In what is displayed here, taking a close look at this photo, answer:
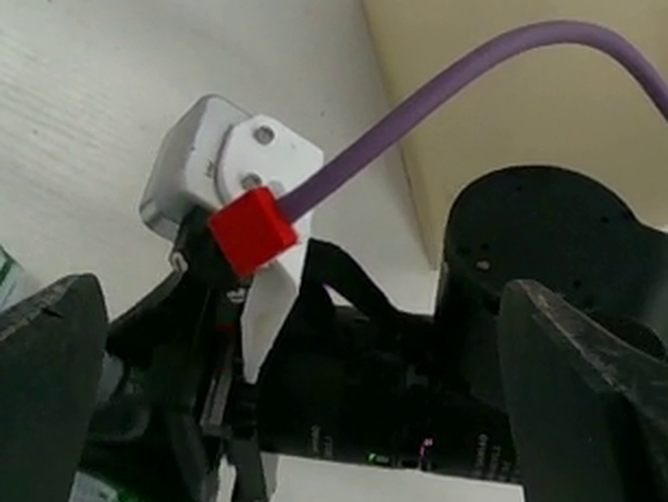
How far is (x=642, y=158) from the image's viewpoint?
1.393 feet

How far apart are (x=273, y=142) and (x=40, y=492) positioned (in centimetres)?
14.9

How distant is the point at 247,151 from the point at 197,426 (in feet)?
0.296

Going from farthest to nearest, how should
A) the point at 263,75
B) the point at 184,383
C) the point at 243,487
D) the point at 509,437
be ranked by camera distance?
the point at 263,75 > the point at 243,487 > the point at 509,437 > the point at 184,383

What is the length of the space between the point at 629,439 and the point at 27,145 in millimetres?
356

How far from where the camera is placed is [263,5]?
1.628ft

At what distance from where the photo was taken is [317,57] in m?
0.521

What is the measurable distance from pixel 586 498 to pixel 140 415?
207mm

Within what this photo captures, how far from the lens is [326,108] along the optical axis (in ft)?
1.709

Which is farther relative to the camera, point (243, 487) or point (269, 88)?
point (269, 88)

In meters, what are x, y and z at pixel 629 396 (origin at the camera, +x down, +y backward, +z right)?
(0.015, -0.090, 0.031)

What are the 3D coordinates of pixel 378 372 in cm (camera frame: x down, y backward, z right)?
(4.0, -29.1, 1.5)

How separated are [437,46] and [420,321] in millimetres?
263

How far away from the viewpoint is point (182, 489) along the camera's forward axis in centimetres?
31.5

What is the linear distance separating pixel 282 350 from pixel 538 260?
98mm

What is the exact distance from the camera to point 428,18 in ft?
1.723

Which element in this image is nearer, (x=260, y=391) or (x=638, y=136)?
(x=260, y=391)

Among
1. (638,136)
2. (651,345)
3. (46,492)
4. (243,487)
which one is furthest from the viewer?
(638,136)

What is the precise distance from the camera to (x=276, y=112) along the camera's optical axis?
0.492 metres

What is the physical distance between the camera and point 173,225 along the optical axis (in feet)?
0.786

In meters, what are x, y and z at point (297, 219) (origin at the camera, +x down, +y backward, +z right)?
(-0.009, -0.243, -0.010)

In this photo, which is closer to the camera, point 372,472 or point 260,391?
point 260,391

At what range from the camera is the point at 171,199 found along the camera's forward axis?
0.232 m
